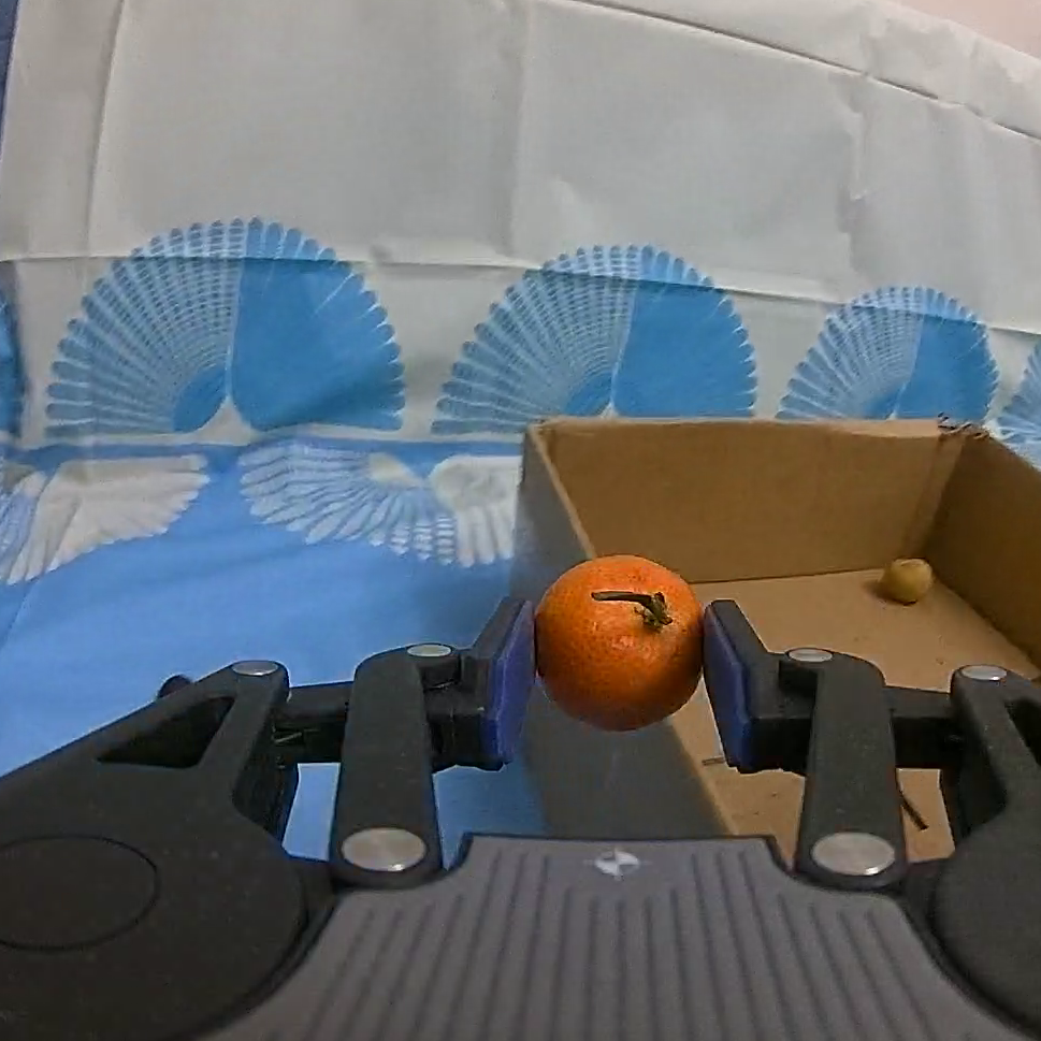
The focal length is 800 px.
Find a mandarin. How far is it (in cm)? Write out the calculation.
Pixel: (620, 642)
Endpoints: (618, 555), (618, 731)
Size in pixels = 731 − 555 = 176 px
Physical size ≈ 3.2 cm
Depth = focal length × physical size ÷ size in pixels = 800 × 3.2 ÷ 176 = 14.5 cm
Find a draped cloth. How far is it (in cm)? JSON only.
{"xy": [539, 138], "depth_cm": 57.8}
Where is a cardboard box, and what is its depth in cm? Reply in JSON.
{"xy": [1023, 567], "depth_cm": 42.5}
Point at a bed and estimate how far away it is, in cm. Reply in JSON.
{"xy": [217, 567], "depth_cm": 43.2}
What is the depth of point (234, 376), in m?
0.530
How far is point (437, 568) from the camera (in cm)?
47.3
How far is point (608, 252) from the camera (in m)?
0.616
